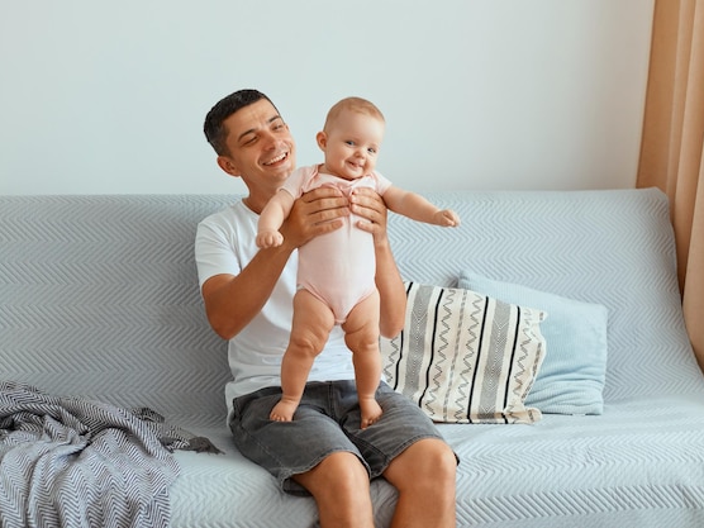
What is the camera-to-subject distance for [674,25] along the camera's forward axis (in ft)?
8.89

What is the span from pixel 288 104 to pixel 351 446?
3.66 feet

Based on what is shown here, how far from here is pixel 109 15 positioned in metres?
2.44

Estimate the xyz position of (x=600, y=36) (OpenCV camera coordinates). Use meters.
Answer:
(0.69, -0.63, 2.75)

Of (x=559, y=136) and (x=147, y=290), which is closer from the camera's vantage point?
(x=147, y=290)

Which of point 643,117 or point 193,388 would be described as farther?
point 643,117

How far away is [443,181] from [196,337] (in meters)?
0.87

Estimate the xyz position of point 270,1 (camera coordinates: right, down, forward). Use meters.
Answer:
(-0.21, -0.67, 2.52)

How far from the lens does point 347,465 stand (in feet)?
5.51

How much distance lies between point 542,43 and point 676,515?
4.52ft

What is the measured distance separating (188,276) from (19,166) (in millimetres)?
567

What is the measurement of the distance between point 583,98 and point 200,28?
107cm

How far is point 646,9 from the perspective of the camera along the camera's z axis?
9.07ft

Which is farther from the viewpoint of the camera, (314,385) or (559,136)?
(559,136)

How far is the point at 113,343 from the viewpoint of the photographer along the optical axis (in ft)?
7.17

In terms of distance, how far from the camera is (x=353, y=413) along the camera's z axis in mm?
1881

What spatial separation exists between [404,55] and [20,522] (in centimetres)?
157

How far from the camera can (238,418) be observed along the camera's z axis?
6.38ft

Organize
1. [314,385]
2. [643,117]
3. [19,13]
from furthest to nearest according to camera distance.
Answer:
[643,117] > [19,13] > [314,385]

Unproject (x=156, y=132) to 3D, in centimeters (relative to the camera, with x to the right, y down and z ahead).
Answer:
(-50, -33, 251)

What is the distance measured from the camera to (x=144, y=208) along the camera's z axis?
7.48 feet

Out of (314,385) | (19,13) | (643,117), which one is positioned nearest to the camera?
(314,385)

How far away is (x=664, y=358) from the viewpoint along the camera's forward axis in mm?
2394
